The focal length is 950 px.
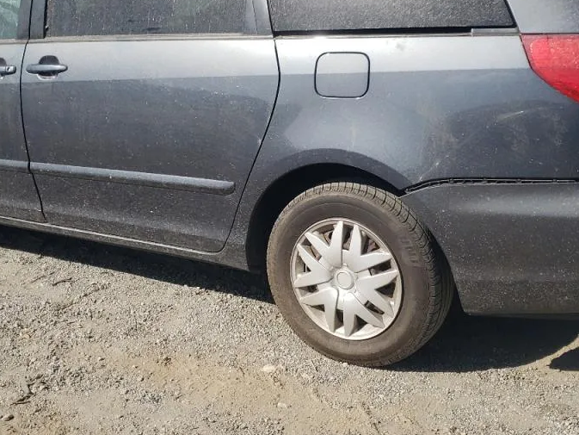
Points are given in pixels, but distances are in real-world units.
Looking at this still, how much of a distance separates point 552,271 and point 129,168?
1.83 meters

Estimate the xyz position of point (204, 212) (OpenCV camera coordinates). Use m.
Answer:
(-0.36, -0.02, 4.02)

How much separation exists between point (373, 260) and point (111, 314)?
1382 millimetres

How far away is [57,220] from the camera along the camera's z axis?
4.54 m

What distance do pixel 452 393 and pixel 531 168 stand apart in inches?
36.0

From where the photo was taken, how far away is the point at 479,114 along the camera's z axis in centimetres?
332

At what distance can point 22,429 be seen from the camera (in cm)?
339

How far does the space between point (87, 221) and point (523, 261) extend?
2041 millimetres

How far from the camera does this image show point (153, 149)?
4.03 meters

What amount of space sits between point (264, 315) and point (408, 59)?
4.88 ft

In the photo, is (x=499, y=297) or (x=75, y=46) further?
(x=75, y=46)

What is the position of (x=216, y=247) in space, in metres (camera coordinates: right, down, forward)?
(-0.31, 0.13, 4.07)

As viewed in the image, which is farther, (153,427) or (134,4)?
(134,4)

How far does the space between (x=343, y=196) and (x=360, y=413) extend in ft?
2.61

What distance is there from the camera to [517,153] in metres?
3.30

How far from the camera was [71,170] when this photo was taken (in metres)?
4.33

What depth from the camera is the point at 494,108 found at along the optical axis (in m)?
3.30

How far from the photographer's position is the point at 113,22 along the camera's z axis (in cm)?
417

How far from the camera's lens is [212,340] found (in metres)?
4.11

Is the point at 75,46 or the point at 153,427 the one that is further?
the point at 75,46

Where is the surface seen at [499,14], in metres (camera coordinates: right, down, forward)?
(0.74, -0.72, 3.35)
